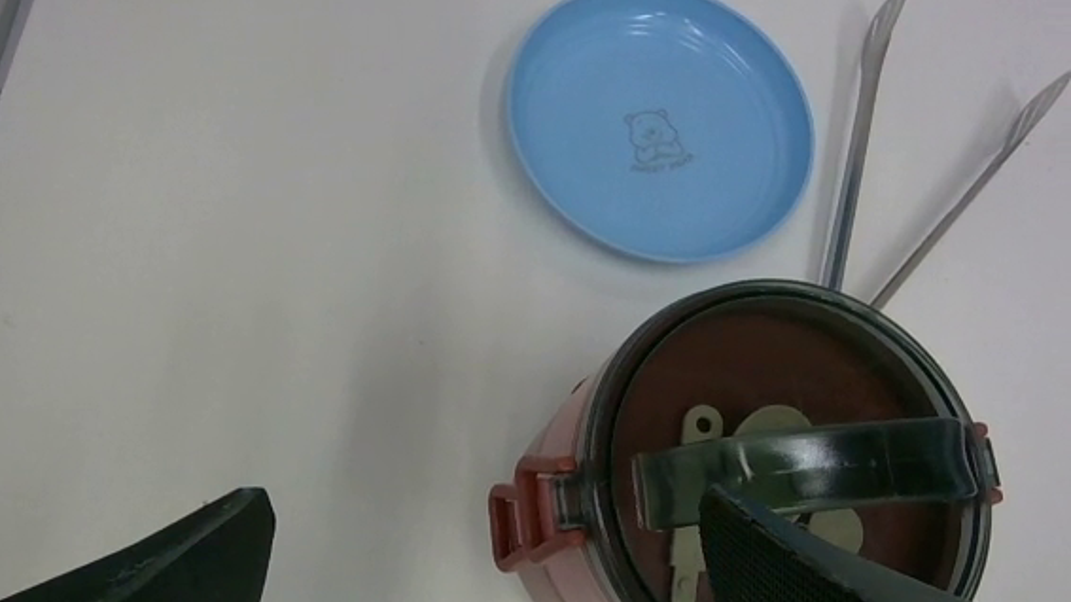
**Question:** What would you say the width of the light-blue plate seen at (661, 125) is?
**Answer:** roughly 19.6 centimeters

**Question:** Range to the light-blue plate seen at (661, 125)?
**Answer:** It's about 47.9 centimeters away.

